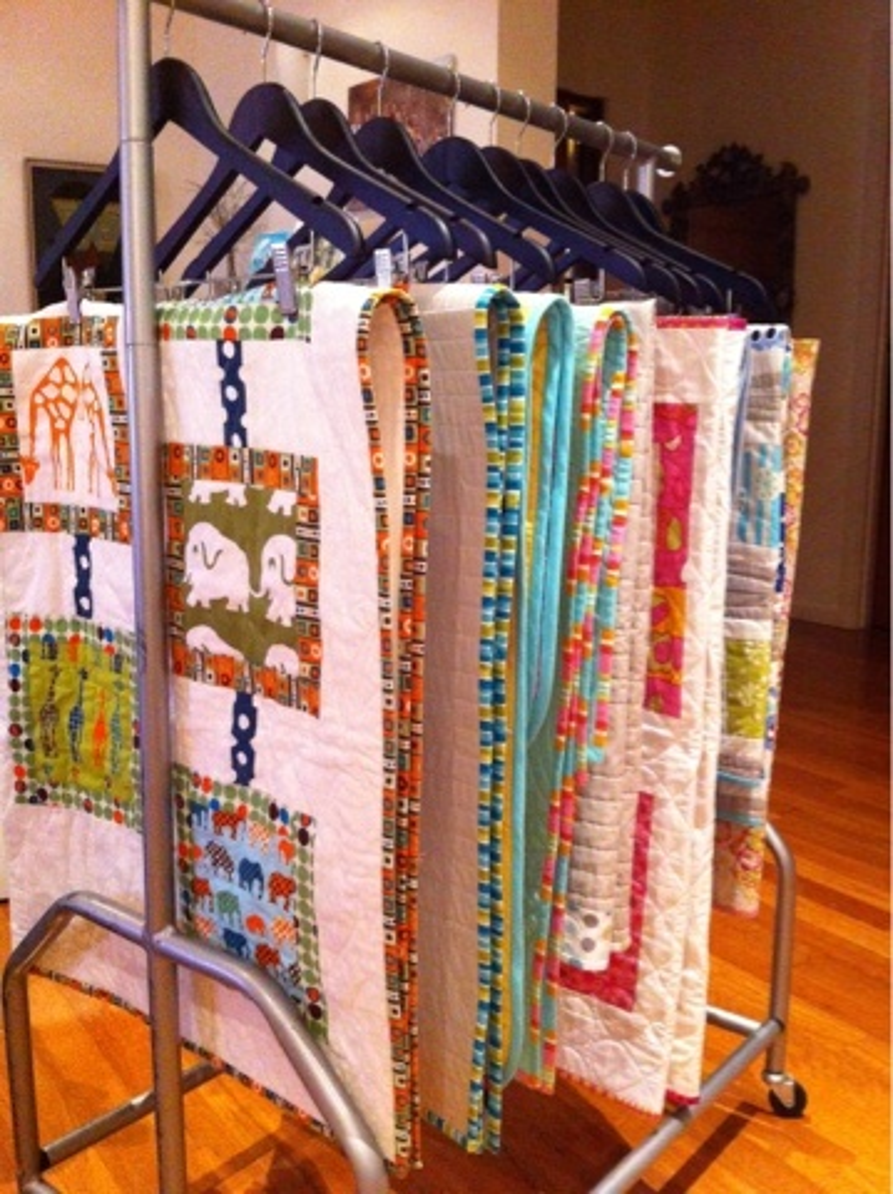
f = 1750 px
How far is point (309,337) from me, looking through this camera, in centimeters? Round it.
193 cm

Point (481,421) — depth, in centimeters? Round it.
204 cm

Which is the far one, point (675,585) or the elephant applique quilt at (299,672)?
Point (675,585)

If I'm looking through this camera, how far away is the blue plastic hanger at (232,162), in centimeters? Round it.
214 cm

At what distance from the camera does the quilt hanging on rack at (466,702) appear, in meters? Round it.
2.12 m

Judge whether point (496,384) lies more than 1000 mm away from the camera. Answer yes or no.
Yes

